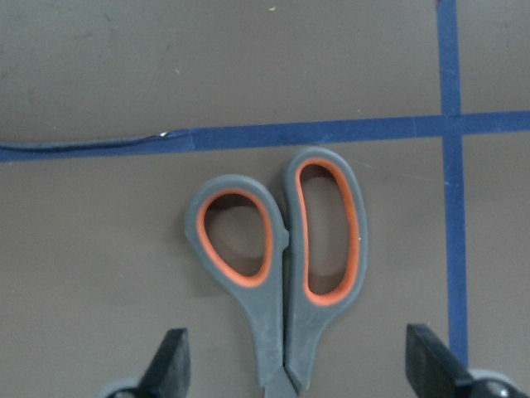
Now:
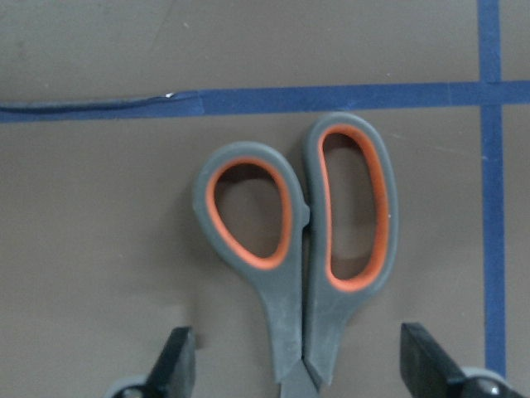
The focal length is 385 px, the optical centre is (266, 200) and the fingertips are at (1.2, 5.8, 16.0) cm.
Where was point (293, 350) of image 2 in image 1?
[275, 358]
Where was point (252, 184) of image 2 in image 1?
[238, 211]
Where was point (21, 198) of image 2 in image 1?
[34, 229]
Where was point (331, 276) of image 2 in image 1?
[309, 292]
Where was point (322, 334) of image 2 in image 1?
[301, 344]
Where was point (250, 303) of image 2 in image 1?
[236, 317]
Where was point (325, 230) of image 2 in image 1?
[303, 251]
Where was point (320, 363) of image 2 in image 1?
[299, 369]
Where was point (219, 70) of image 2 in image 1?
[206, 110]
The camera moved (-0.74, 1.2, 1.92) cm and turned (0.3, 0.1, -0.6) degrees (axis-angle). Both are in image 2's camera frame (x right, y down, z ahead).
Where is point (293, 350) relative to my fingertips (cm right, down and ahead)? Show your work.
Match in image 1: (275, 358)
Lens distortion: small
Without the rotation = (275, 358) rotated by (-0.3, -0.1, 0.6) degrees = (273, 360)
Parallax in x = 273 - 293 = -20 px
Pixels from centre = 273 - 266 = 7 px
Depth = (focal length * move right - pixels from centre * move ahead) / parallax = (385 * (-0.74) - 7 * 1.92) / (-20) = (-284.9 - 13.44) / (-20) = -298.34 / (-20) = 14.9 cm
Right of the camera = (x - centre x) * depth / focal length = (293 - 266) * 14.9 / 385 = 1.0 cm
Down from the camera = (y - centre y) * depth / focal length = (350 - 200) * 14.9 / 385 = 5.8 cm
Offset = (right, down, depth) - fingertips = (1.0, 5.8, 14.9) - (1.2, 5.8, 16.0) = (-0.2, 0.0, -1.1) cm
If I closed now, would that point be between the fingertips? yes
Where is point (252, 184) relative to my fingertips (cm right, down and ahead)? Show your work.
Match in image 1: (238, 211)
Lens distortion: small
Without the rotation = (238, 211) rotated by (-0.3, -0.1, 0.6) degrees = (237, 213)
Parallax in y = 213 - 184 = 29 px
Pixels from centre = 213 - 200 = 13 px
Depth = (focal length * move down - pixels from centre * move ahead) / parallax = (385 * 1.2 - 13 * 1.92) / 29 = (462 - 24.96) / 29 = 437.04 / 29 = 15.1 cm
Right of the camera = (x - centre x) * depth / focal length = (252 - 266) * 15.1 / 385 = -0.5 cm
Down from the camera = (y - centre y) * depth / focal length = (184 - 200) * 15.1 / 385 = -0.6 cm
Offset = (right, down, depth) - fingertips = (-0.5, -0.6, 15.1) - (1.2, 5.8, 16.0) = (-1.7, -6.4, -0.9) cm
If I closed now, would that point be between the fingertips? no
